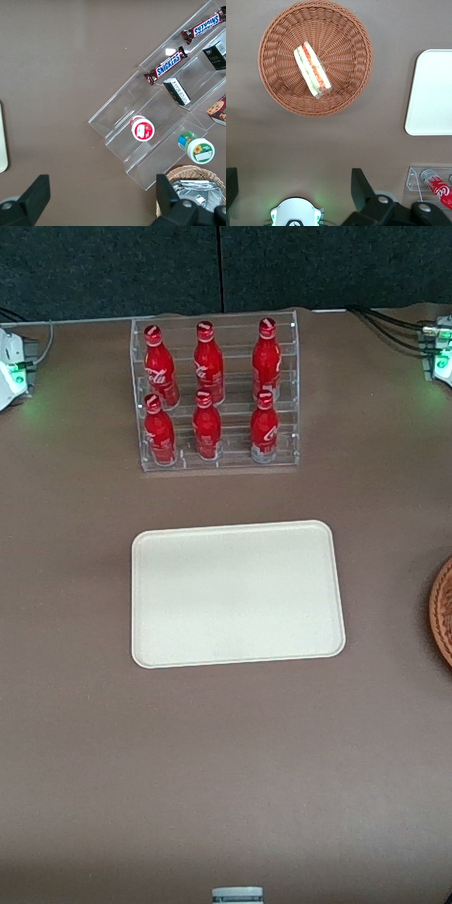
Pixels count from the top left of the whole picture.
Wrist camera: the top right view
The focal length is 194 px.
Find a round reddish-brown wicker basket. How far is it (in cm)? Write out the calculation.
Pixel: (274, 77)
Edge pixels: (315, 0), (315, 116)
Apparent size = 116 - 0 = 116 px
Real size ≈ 29.0 cm
Distance = focal length × real size / apparent size = 194 × 29.0 / 116 = 48.5 cm
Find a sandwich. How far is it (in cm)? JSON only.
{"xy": [312, 69], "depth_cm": 46.1}
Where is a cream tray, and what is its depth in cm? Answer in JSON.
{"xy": [441, 91], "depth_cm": 57.8}
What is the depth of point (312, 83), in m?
0.45
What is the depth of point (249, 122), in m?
0.61
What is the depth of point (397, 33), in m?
0.52
